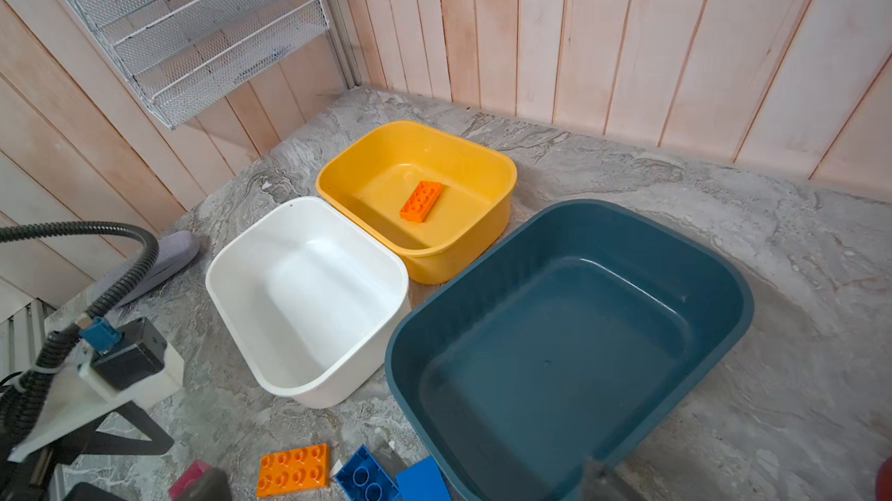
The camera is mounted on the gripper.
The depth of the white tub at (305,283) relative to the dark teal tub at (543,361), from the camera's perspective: farther.
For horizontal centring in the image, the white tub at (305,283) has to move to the right.
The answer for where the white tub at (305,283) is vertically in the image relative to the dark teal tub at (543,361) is up.
